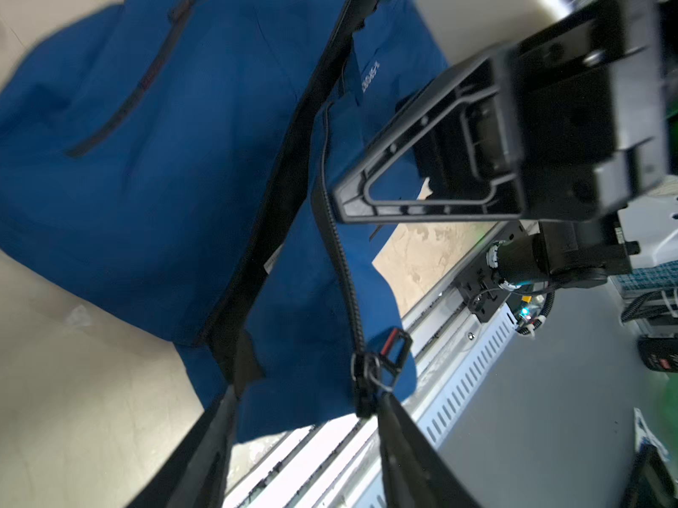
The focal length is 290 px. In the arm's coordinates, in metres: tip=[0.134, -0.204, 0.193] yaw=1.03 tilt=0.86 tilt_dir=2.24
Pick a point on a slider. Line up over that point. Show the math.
Slider: pixel (367, 378)
Spot straight below the gripper: (222, 371)
Error right in the image ≈ 0.019 m
Error up in the image ≈ 0.009 m (measured parallel to the ground, though from here the point appears below the landing spot)
Image right, in the arm's axes = (cos(yaw), sin(yaw)) = (cos(1.03), sin(1.03)) = (0.515, 0.857)
Image up, in the arm's axes = (-sin(yaw), cos(yaw)) = (-0.857, 0.515)
Move = error right · image right + error up · image up = 0.019 · (0.515, 0.857) + 0.009 · (-0.857, 0.515) = (0.002, 0.021) m
Target = tip + move = (0.134, -0.204) + (0.002, 0.021) = (0.136, -0.183) m
Distance to move = √(0.002² + 0.021²) = 0.021 m
Already lined up (within 0.02 m)? 0.021 ≥ 0.02, so no
